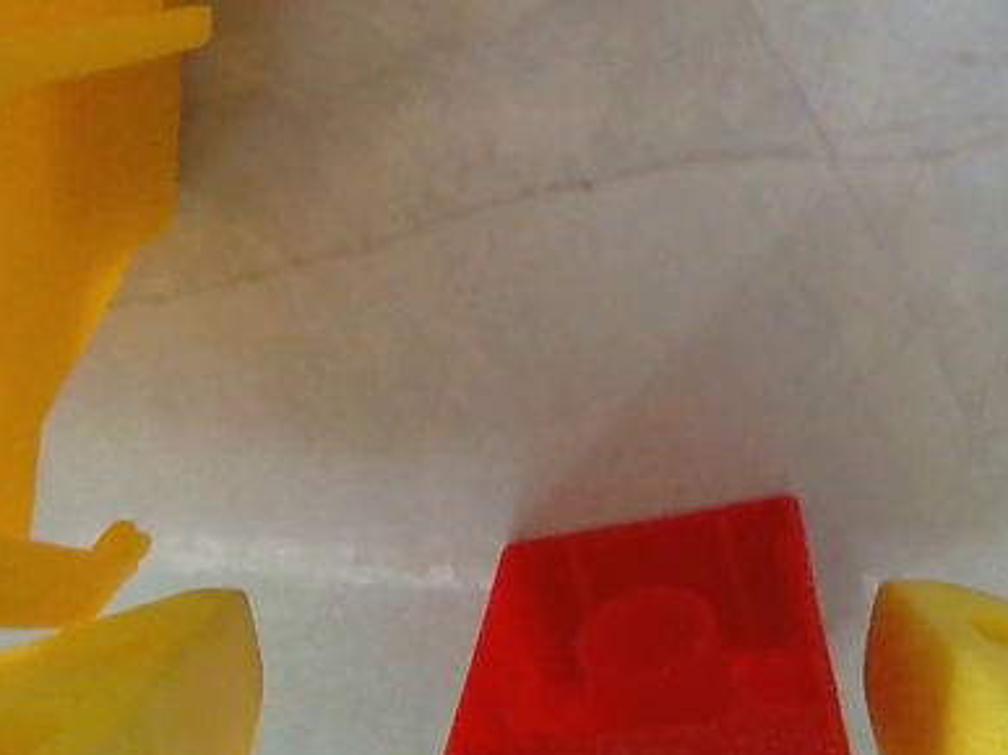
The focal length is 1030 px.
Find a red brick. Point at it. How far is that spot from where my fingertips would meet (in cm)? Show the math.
Where the fingertips would meet: pixel (559, 639), depth ≈ 9.3 cm
Red brick: pixel (660, 719), depth ≈ 8.3 cm
Forward = object depth - fingertip depth = 8.3 - 9.3 = -1.0 cm
Right of the fingertips ≈ 0.8 cm
Down from the fingertips ≈ 0.3 cm
Distance = √(forward² + right² + down²) = √((-1.0)² + 0.8² + 0.3²) = 1.3 cm
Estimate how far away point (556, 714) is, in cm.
8.7
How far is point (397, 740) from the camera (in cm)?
12.0
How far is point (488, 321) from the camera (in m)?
0.103
